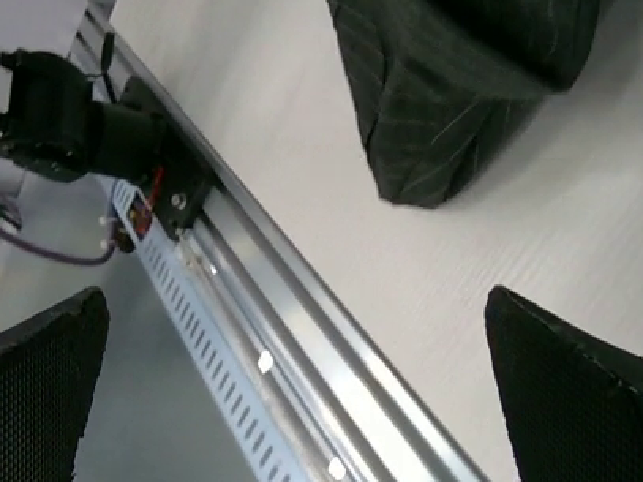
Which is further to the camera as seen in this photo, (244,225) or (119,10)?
(119,10)

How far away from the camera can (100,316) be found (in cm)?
14.4

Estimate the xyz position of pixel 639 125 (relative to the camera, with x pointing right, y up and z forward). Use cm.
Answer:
(13.2, 4.8, 25.6)

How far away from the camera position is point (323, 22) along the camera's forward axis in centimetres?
41.0

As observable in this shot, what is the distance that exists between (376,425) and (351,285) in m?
0.080

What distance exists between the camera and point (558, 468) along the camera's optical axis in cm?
11.1

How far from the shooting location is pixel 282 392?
0.399 m

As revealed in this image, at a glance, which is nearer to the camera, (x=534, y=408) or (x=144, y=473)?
(x=534, y=408)

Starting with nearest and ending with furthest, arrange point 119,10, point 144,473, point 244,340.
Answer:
point 244,340, point 144,473, point 119,10

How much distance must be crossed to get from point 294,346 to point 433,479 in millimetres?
122

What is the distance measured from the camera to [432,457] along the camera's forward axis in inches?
12.32

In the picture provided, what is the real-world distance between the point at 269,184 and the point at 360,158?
3.43 inches

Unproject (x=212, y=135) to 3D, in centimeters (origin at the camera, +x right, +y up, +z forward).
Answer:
(-8.8, 8.6, 49.7)

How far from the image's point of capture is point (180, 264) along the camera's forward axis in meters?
0.506

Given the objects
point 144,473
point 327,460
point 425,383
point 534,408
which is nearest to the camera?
point 534,408

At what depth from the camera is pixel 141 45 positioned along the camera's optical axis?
0.618 m

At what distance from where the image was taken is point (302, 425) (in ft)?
1.251

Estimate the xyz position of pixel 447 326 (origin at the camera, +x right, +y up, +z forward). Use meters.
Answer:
(0.063, -0.043, 0.315)

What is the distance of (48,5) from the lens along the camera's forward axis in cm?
72.0

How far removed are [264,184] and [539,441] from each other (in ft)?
1.108

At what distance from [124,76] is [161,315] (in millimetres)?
262

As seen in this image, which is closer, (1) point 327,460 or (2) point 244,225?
(1) point 327,460

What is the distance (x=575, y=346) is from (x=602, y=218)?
0.175 meters
